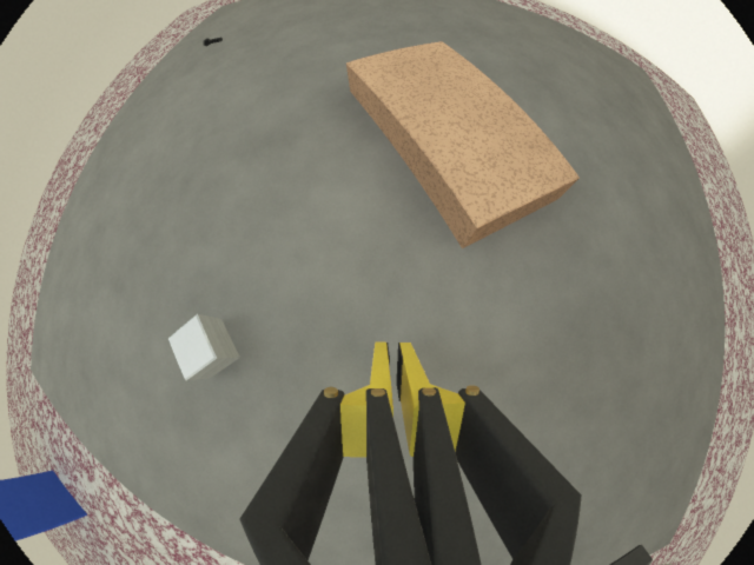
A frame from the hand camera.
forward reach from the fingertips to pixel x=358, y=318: 26 millimetres
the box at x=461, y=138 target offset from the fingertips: Right: 44 millimetres / up: 127 millimetres / forward: 31 millimetres
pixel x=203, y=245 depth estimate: 177 millimetres
